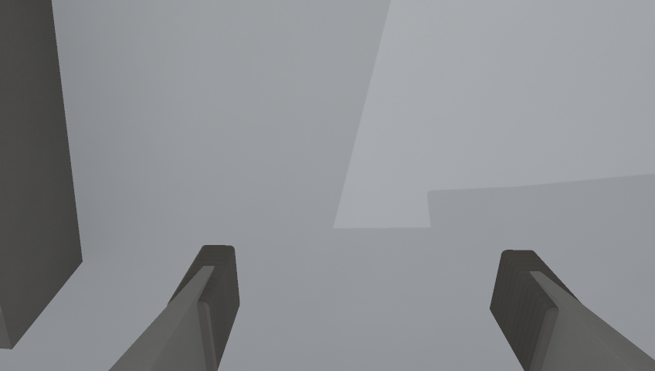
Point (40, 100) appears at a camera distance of 10 cm.
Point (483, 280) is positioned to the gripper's right.
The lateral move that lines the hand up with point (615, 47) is 7 cm right.
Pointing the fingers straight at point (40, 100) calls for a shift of 9 cm left and 5 cm up.
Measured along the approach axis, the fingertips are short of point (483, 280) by 4 cm.
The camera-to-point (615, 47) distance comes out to 11 cm.
